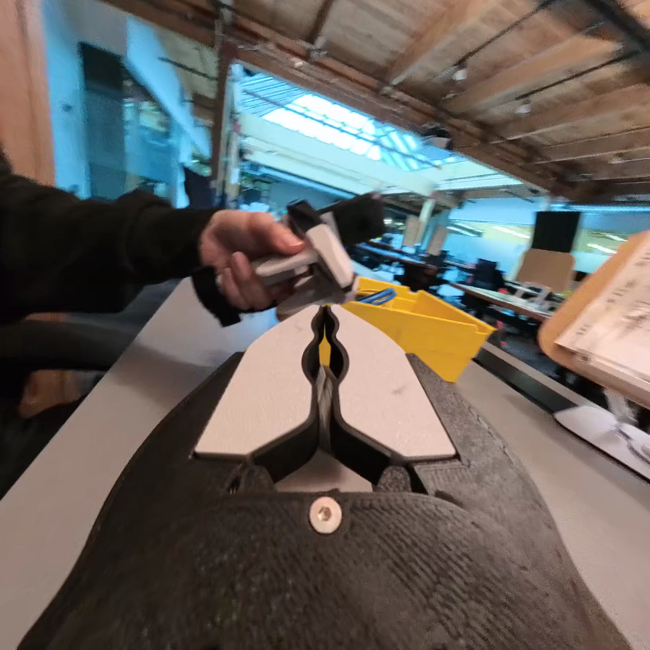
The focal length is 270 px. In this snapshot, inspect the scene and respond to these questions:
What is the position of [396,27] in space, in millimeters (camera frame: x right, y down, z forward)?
(936, -3874, 3548)

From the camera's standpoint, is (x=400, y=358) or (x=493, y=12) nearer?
(x=400, y=358)

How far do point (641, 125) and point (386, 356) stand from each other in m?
6.922

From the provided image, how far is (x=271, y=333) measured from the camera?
0.345 feet

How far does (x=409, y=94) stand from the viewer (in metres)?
4.444

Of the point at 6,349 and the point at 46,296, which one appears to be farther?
the point at 6,349

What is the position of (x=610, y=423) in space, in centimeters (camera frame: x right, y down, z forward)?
(45.4, 15.6, 43.3)

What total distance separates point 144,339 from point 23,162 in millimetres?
570

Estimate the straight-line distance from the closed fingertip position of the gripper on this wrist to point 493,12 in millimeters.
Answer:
4823

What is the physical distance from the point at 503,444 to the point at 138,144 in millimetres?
6437

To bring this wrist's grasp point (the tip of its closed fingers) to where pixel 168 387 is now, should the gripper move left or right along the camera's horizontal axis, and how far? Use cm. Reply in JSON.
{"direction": "left", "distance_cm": 14.9}

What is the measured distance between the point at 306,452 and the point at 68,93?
5820mm

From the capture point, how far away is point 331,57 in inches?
171.44

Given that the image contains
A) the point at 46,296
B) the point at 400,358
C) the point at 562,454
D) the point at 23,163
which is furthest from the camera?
the point at 23,163

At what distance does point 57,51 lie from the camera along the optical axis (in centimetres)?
333.4

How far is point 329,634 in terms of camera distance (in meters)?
0.038

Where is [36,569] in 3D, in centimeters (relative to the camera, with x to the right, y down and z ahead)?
(-13.3, 11.3, 12.6)

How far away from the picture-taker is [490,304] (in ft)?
7.065

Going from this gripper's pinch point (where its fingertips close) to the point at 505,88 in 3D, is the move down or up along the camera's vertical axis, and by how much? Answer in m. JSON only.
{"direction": "up", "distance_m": 3.271}

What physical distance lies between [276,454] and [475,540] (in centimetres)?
4.3

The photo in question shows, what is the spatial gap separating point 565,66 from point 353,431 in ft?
16.444

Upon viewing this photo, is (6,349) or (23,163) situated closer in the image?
(6,349)

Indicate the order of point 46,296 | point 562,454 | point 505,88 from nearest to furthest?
point 46,296 < point 562,454 < point 505,88

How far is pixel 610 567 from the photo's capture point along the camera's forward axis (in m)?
0.202

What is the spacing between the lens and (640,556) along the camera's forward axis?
0.218m

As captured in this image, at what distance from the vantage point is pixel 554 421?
398 millimetres

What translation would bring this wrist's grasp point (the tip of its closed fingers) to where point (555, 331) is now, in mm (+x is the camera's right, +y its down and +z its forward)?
(338, 18, 256)
